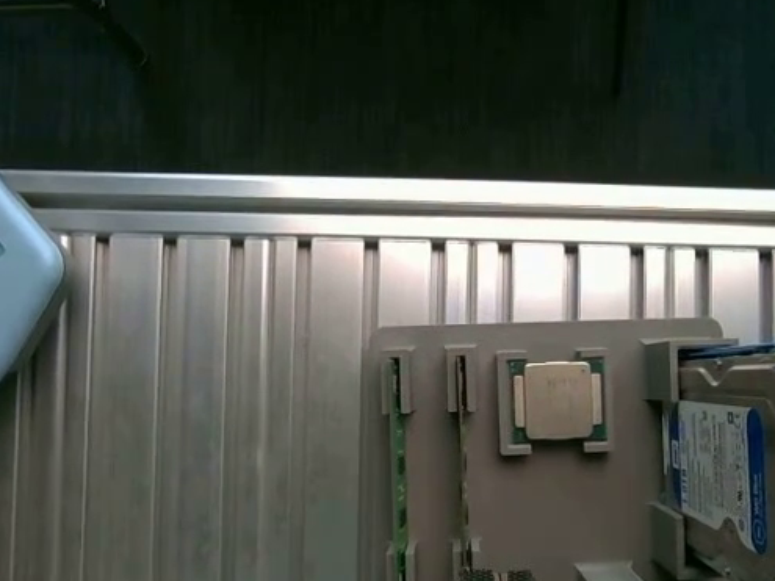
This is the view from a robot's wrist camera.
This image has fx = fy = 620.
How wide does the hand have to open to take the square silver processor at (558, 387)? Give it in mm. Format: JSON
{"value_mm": 38}
